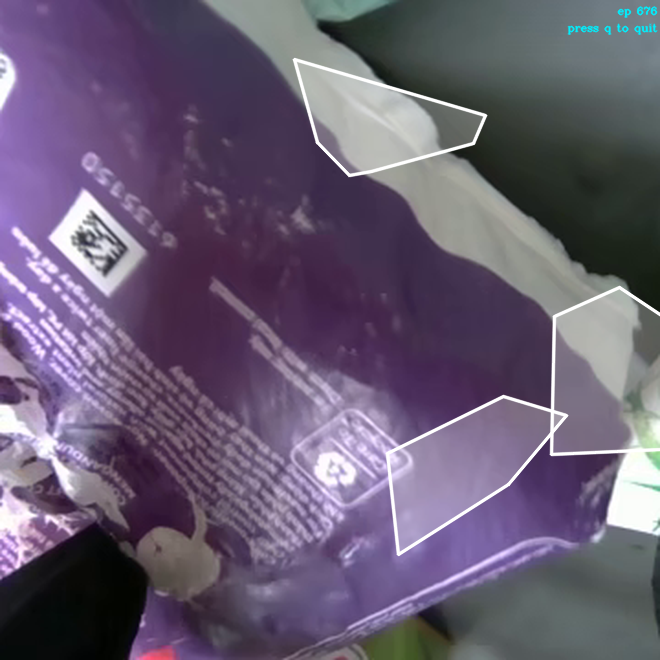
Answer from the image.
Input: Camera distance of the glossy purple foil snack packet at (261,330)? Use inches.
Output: 2.7
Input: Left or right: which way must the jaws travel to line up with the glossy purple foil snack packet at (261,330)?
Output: left
